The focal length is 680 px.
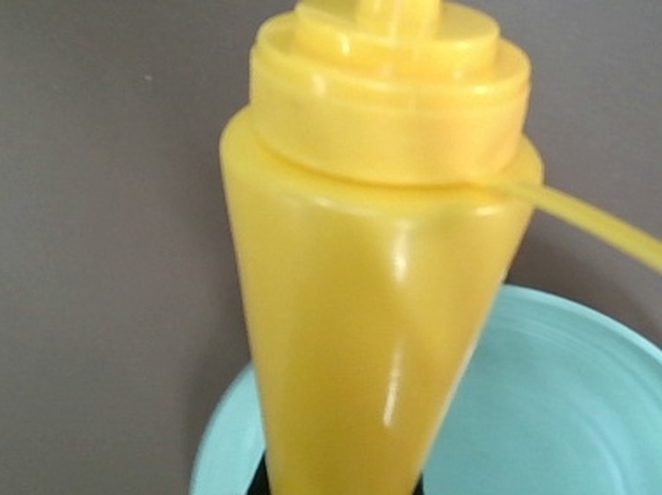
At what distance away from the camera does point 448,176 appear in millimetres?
106

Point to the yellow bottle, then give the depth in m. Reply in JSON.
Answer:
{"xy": [371, 295], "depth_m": 0.103}

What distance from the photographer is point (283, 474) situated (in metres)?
0.115

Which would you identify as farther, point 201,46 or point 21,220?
point 21,220

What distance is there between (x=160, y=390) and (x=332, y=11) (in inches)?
8.09

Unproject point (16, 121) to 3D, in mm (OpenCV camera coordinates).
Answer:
(-120, -48, 269)

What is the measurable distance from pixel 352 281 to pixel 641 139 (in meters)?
0.159

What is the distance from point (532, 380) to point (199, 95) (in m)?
0.157

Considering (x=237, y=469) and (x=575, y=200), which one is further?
(x=237, y=469)

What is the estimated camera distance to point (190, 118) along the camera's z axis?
0.830ft

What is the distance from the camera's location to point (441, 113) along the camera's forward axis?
10.3 cm

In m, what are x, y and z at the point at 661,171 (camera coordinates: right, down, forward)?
(0.111, -0.026, 0.219)

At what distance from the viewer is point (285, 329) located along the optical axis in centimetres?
10.8

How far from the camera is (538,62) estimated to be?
0.221 meters

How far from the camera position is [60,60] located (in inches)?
10.22

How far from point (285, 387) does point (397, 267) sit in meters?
0.027

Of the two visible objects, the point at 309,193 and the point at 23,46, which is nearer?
the point at 309,193

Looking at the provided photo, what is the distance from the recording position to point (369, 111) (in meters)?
0.099
